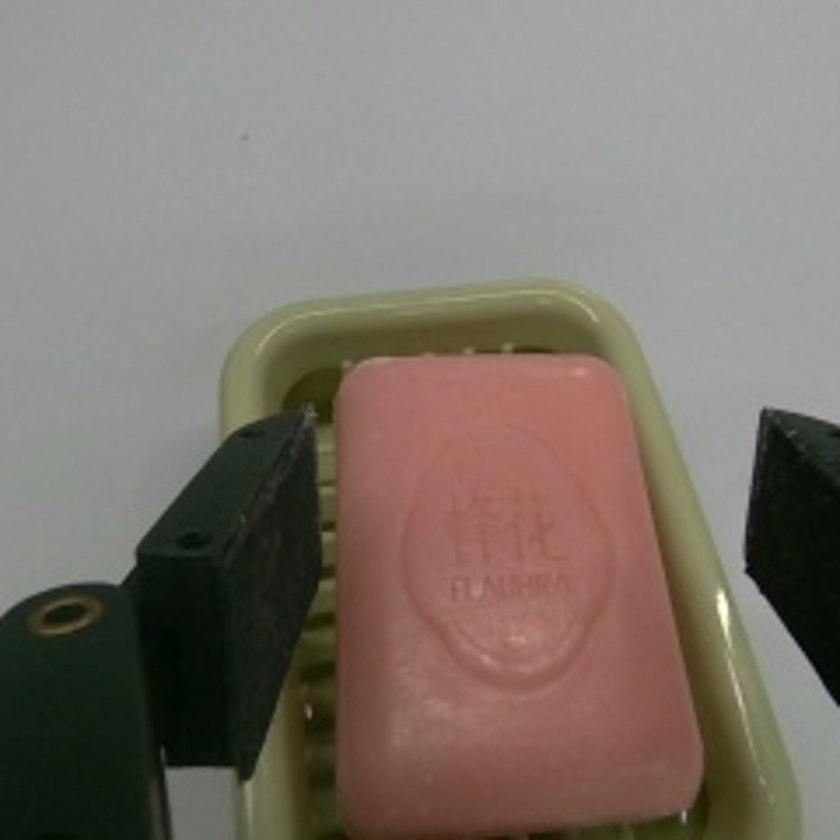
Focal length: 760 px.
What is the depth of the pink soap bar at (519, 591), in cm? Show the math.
Actual span ≈ 4.8 cm
Opposite edges: (337, 602), (665, 584)
Span in the image = sqrt((665 - 337)^2 + (602 - 584)^2) = 328 px
Distance = focal length * actual span / span in the image = 760 * 4.8 / 328 = 11.1 cm
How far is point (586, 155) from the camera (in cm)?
22.4
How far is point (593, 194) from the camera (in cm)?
21.7
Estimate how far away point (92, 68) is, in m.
0.229
